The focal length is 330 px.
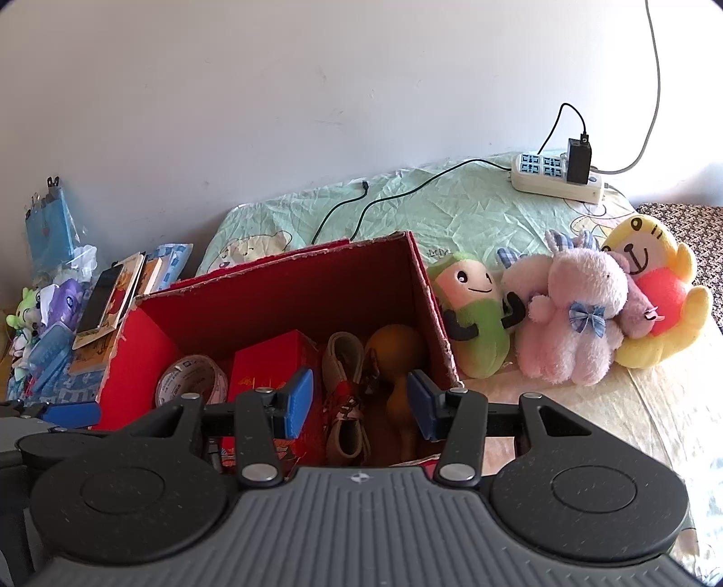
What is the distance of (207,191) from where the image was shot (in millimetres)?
649

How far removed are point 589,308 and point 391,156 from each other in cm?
48.4

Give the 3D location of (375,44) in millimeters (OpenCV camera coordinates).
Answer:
(25, -417, 458)

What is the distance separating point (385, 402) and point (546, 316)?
0.166 m

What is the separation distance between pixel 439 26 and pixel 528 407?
60.0 centimetres

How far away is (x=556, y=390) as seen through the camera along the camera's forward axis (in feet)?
0.913

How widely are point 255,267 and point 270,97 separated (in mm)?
405

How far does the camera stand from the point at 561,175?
1.530ft

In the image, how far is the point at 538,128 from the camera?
21.82 inches

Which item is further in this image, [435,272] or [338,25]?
[338,25]

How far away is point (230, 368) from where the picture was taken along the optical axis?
1.229 ft

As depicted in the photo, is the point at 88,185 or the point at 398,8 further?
the point at 88,185

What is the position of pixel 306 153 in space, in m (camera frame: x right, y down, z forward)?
(-0.104, -0.265, 0.605)

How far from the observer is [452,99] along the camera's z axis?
52.7 cm

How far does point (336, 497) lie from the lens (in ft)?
0.164

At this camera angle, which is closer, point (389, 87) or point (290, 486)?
point (290, 486)

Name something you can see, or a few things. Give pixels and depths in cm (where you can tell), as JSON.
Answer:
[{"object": "clear tape roll", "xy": [192, 377]}, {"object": "pink rabbit", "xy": [578, 311], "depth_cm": 23.8}, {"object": "power strip", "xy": [558, 176], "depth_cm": 46.6}, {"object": "brown gourd", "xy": [398, 361], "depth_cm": 29.3}, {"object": "open red cardboard box", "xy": [289, 294], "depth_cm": 31.7}]

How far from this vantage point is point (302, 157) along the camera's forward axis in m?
0.610
